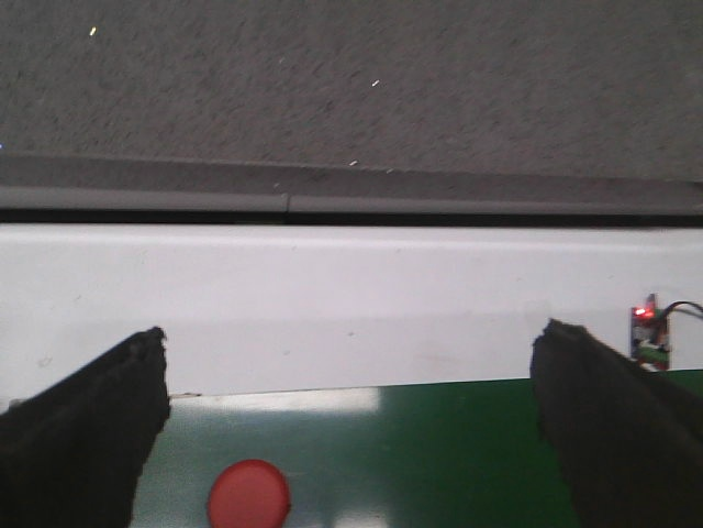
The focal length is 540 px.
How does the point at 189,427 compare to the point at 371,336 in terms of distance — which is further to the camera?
the point at 371,336

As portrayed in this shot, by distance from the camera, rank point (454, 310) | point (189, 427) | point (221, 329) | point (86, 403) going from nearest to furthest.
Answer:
point (86, 403) < point (189, 427) < point (221, 329) < point (454, 310)

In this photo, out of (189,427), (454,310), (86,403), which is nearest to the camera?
(86,403)

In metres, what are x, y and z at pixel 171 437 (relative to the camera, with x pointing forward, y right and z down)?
(0.326, -0.108, 0.118)

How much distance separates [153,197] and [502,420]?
0.316 metres

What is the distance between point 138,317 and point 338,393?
18.0cm

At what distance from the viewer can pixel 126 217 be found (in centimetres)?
47.2

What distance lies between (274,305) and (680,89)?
16.85 inches

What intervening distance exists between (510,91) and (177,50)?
287 mm

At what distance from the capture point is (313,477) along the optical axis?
327 millimetres

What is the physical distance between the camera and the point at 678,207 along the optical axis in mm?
508

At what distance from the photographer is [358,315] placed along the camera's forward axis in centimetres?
45.0

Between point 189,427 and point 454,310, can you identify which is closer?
point 189,427

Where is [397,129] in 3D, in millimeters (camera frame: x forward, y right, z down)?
(440, 36, -90)

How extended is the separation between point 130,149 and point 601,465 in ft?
1.256

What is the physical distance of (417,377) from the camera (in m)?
0.429

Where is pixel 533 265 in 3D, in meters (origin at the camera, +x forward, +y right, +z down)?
(0.501, 0.168, 0.024)

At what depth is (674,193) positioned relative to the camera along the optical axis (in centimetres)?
47.4

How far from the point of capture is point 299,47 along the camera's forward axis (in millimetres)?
471

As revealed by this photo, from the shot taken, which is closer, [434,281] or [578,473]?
[578,473]

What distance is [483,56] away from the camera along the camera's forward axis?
497 mm

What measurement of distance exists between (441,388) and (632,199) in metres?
0.264

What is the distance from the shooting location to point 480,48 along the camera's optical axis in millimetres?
502
